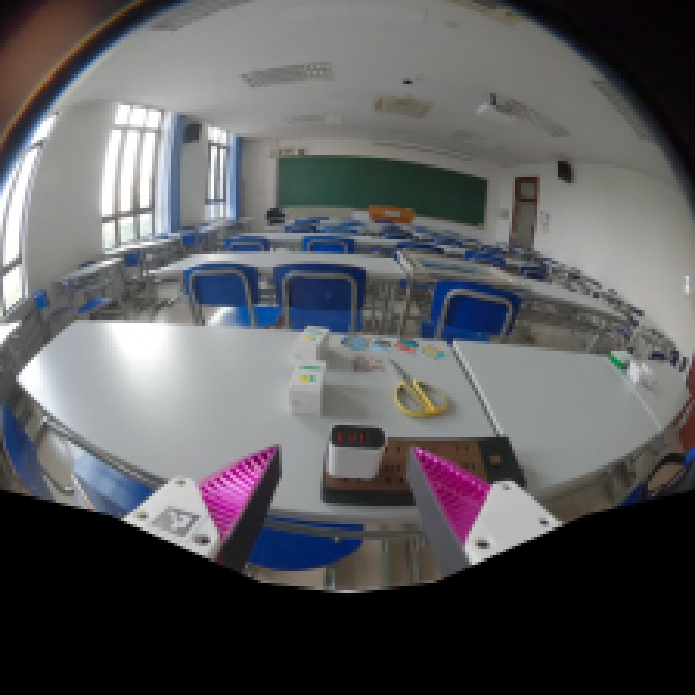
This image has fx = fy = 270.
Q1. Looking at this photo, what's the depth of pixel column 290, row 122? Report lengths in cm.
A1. 413.6 centimetres

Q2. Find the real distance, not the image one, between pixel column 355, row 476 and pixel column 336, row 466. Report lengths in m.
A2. 0.023 metres

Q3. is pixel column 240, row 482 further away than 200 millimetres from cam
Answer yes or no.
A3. No

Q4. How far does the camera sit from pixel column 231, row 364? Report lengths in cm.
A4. 45.3 centimetres

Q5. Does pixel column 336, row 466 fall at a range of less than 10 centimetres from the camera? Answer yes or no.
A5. No

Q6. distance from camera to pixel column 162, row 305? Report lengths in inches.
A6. 111.6 inches

